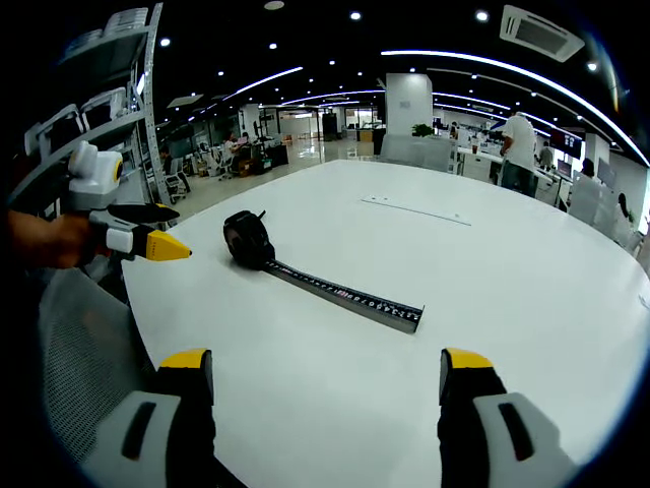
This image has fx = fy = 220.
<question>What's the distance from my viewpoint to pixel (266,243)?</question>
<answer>around 12.9 in</answer>
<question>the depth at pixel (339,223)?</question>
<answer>around 17.9 in</answer>
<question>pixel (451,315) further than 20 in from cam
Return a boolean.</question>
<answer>false</answer>
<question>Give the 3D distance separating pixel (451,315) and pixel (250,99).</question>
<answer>around 281.6 in</answer>
